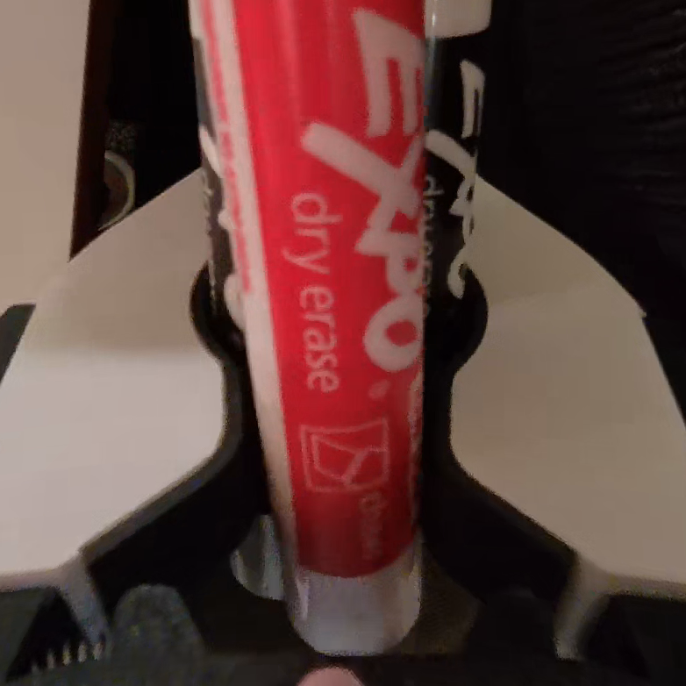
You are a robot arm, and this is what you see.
> I'd like the distance from the camera to the spot at [650, 657]. Answer in a sentence.
The depth at the spot at [650, 657] is 62 mm.
> What's the as-the-crow-flies distance from the spot at [449, 247] to the spot at [331, 473]? Answer in a sentence.
In the real scene, the spot at [449, 247] and the spot at [331, 473] are separated by 32 mm, point to point.
> What's the range from the camera to the spot at [449, 247]? Answer in a sentence.
The spot at [449, 247] lies at roughly 89 mm from the camera.
> Tell me whether the spot at [156, 240] is closer to the camera than the spot at [143, 393]. Reply YES or NO.
NO.
> Is the spot at [331, 473] more distant from the camera than 40 mm? Reply YES or NO.
YES.
> What distance is there between the spot at [631, 551] and the spot at [156, 240]? Answer in a sentence.
The distance separating the spot at [631, 551] and the spot at [156, 240] is roughly 74 mm.
